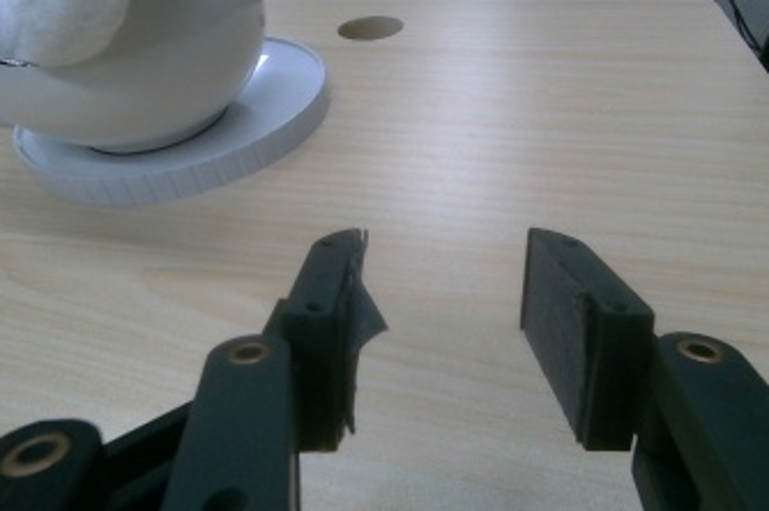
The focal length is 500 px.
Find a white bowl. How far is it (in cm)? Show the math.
Location: (127, 102)
Edges: (4, 116), (262, 26)
Size in the image = sqrt((262 - 4)**2 + (116 - 26)**2) = 273 px
Real size ~ 11.5 cm
Distance = focal length * real size / size in the image = 500 * 11.5 / 273 = 21.1 cm
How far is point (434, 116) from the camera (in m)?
0.264
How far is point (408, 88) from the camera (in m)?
0.291
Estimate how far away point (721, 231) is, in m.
0.183
